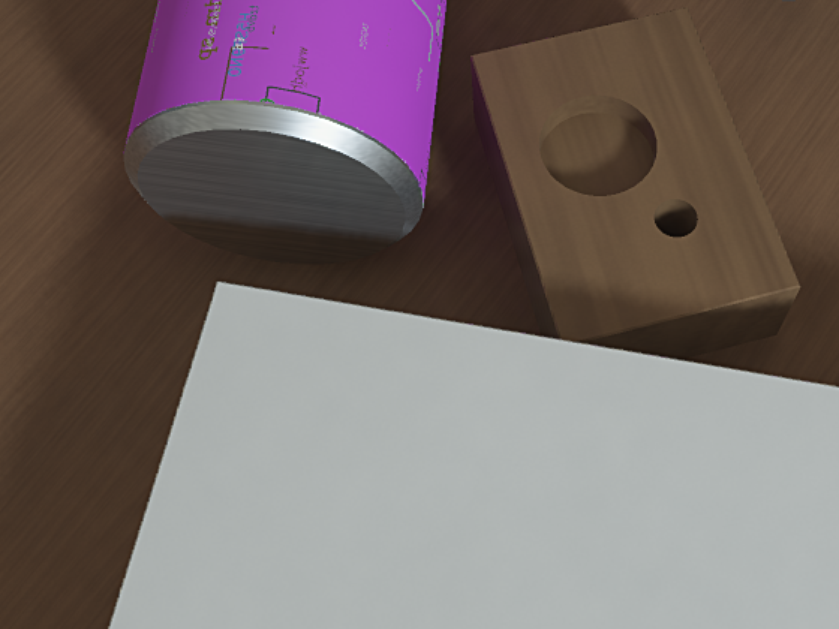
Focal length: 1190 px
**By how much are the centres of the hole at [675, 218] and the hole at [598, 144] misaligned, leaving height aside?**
Around 2.9 centimetres

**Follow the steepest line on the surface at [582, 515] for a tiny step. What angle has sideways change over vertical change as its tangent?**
Around 90 degrees

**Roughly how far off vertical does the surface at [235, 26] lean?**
Around 83 degrees

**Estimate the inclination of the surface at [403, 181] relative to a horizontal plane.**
Around 78 degrees

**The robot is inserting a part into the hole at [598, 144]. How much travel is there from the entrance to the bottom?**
Around 0.8 centimetres

